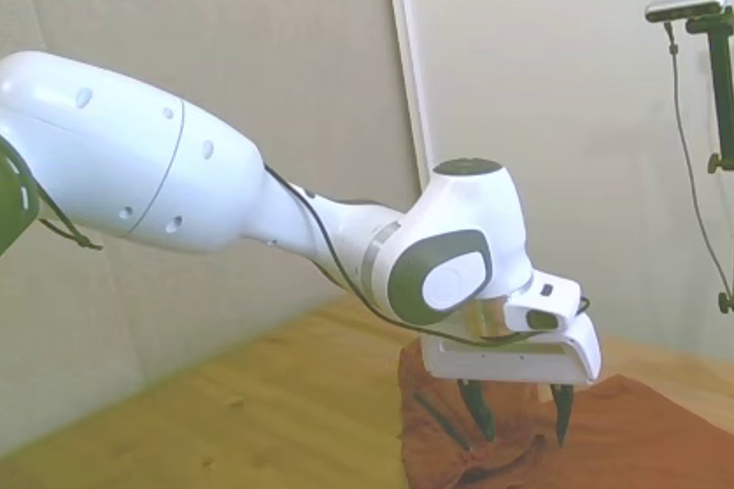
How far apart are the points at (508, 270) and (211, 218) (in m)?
0.304
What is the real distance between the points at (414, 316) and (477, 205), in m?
0.118
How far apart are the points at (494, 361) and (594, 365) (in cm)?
11.0
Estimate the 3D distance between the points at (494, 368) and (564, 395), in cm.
8.0
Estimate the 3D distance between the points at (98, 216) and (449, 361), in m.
0.422
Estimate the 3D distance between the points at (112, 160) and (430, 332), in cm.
41.0
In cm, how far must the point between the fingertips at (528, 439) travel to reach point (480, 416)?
6.2
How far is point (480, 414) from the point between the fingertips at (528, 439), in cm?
6.3
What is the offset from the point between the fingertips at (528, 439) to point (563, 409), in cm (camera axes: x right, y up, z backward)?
3.4, 4.9, 5.1
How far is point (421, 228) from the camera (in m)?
0.631
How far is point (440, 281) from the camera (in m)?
0.623
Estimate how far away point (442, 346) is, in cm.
77.7
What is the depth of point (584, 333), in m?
0.705
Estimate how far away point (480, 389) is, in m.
0.792
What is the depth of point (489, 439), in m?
0.820
